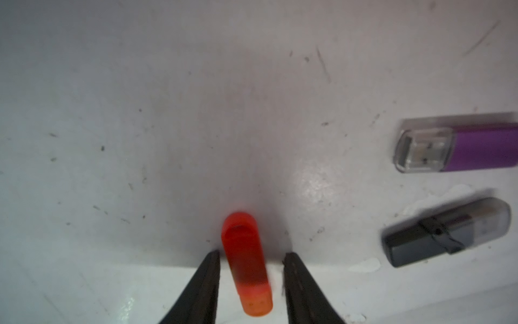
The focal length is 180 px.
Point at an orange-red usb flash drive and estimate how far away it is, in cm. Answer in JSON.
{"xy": [245, 260], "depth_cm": 8.4}
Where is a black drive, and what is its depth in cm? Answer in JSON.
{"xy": [437, 238], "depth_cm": 8.5}
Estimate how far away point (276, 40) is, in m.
0.060
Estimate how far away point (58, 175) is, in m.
0.075
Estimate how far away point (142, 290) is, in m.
0.102
